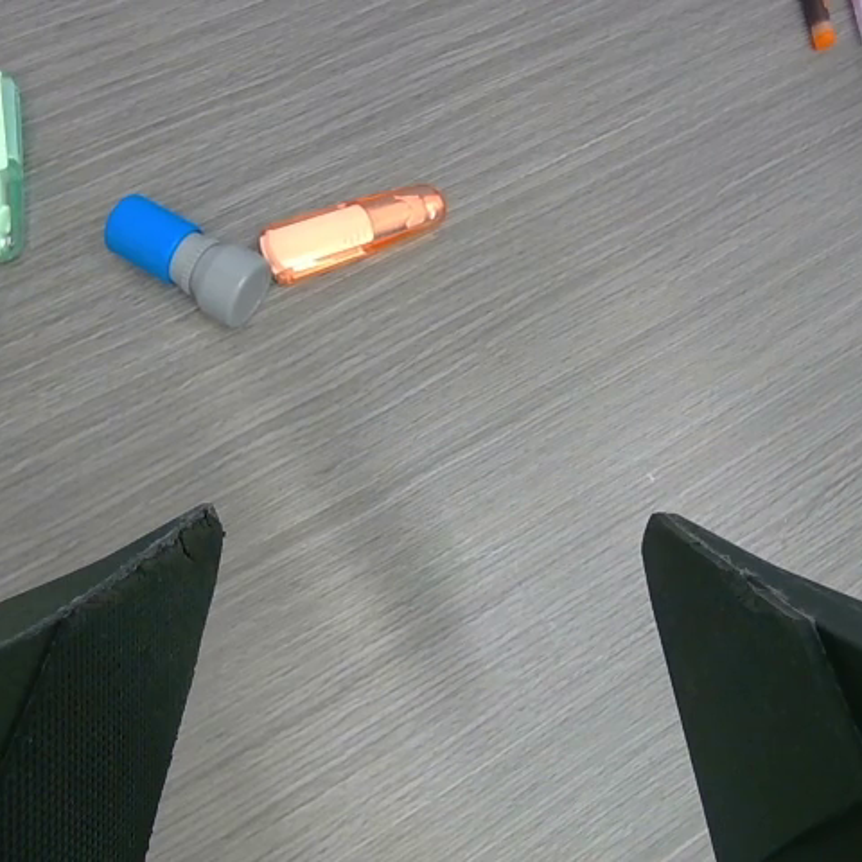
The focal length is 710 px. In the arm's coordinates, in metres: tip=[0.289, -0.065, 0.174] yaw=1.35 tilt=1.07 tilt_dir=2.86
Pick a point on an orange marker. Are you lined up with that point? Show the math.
Orange marker: at (349, 234)
Where the gripper would land if lowered vertically: (400, 545)
Offset right in the image ≈ -0.026 m
Offset up in the image ≈ 0.135 m
Image right, in the arm's axes = (cos(yaw), sin(yaw)) = (cos(1.35), sin(1.35)) = (0.219, 0.976)
Image up, in the arm's axes = (-sin(yaw), cos(yaw)) = (-0.976, 0.219)
Move = offset right × image right + offset up × image up = -0.026 × (0.219, 0.976) + 0.135 × (-0.976, 0.219) = (-0.137, 0.004) m
Target = tip + move = (0.289, -0.065) + (-0.137, 0.004) = (0.152, -0.061) m
Distance to move = √((-0.137)² + 0.004²) = 0.137 m
Lined up (within 0.02 m)? 0.137 ≥ 0.02, so no
